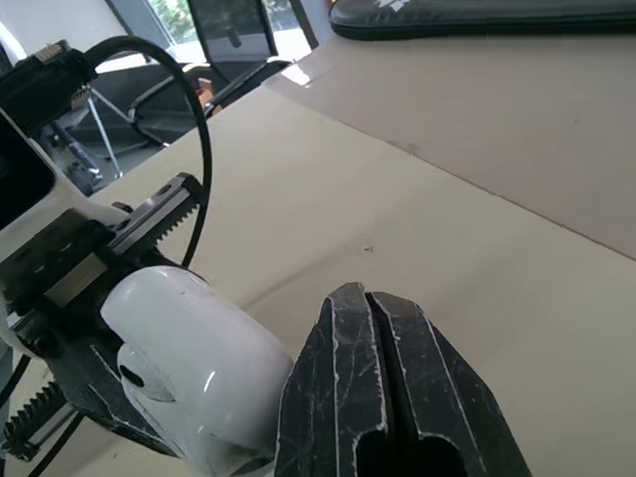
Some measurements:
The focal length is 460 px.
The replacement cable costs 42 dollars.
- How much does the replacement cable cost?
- 42 dollars
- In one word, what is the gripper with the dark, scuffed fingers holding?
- Nothing
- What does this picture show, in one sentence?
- A tilted view of a pale tabletop with scuffed black gripper fingers in front, white and black machinery with toothed racks on the left, a black padded item at the top right, and chairs in the background.
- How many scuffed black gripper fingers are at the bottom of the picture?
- Two fingers
- The surface at column 529, row 22 — depth in cm?
- The surface at column 529, row 22 lies at roughly 43.0cm from the camera.
